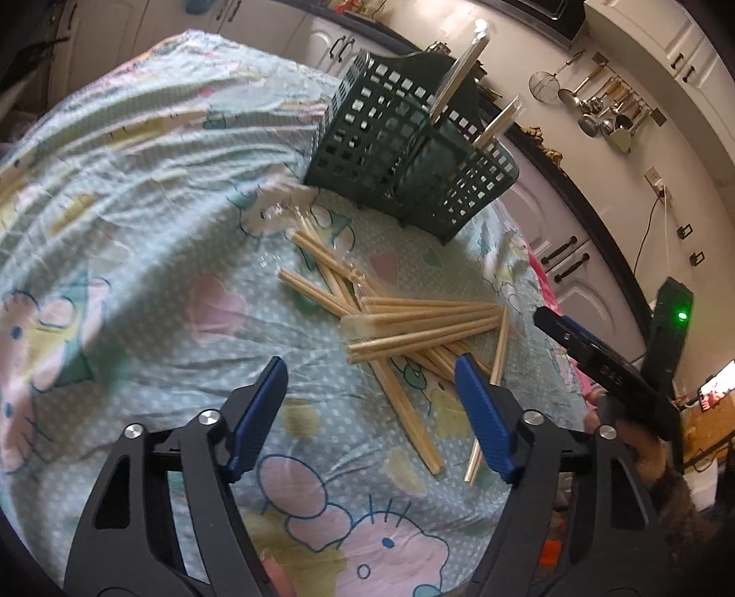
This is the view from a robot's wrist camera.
Tell me how far into the scene the chopsticks near (404, 322) sits, measured from the camera. Measure in meters. Tell me briefly. Depth: 0.167 m.
Report the point-to-point distance between the chopsticks near (404, 322) and the surface at (276, 399). Measure in meters. Tell me briefly. roughly 0.093 m
Would you say the surface at (419, 208) sits under 0.1 m away from the camera? No
What's the 3D distance the surface at (161, 336) to the surface at (419, 208) (meters)? Tell me briefly. Looks like 0.239 m.
What's nearer the camera in this picture, the surface at (565, 301) or the surface at (276, 399)? Answer in a sentence. It's the surface at (276, 399).
checking depth order, the surface at (300, 422) or the surface at (178, 393) nearer the camera? Answer in a sentence. The surface at (178, 393) is the nearer one.
